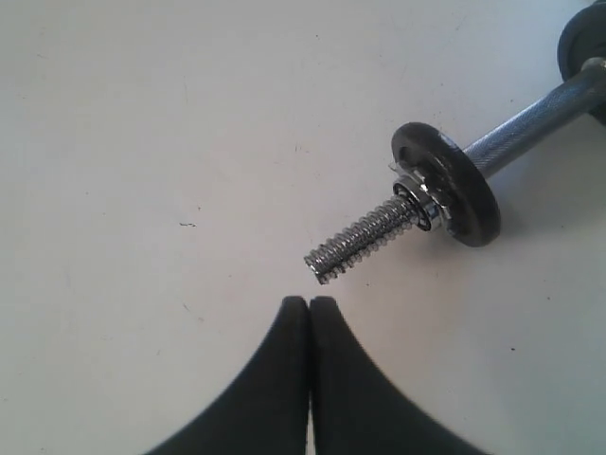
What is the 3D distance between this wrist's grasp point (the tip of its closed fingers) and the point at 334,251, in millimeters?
165

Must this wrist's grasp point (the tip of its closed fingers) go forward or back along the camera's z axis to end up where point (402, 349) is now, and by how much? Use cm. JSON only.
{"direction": "forward", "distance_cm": 18.2}

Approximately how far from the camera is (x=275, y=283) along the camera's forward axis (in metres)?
0.339

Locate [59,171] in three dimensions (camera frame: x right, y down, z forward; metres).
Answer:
(-0.224, -0.033, 0.434)

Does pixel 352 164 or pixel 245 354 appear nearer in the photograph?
pixel 245 354

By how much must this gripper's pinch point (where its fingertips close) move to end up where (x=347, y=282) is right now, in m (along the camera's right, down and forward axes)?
(0.031, 0.022, 0.211)

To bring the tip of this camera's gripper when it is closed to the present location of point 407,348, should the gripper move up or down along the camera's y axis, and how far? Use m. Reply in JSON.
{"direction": "down", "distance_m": 0.059}

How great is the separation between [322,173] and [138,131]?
7.34 inches

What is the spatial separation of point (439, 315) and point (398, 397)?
249 millimetres

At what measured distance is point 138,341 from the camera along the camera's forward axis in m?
0.338

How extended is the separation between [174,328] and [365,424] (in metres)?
0.295

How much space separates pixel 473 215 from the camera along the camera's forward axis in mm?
266

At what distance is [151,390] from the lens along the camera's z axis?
319 millimetres

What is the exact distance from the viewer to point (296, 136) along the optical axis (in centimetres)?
40.1

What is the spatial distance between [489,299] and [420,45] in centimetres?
23.9

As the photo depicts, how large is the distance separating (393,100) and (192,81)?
19.7 centimetres

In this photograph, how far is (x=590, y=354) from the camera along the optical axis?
278 mm

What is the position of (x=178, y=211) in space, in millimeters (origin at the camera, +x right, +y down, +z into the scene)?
(-102, 4, 386)

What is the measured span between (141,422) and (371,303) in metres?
0.171

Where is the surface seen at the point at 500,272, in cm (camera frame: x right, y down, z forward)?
(13.3, 4.4, 31.4)

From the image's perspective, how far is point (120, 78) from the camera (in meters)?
0.481

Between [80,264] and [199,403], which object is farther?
[80,264]

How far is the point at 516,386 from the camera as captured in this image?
0.916 ft

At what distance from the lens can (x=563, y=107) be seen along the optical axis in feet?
1.005
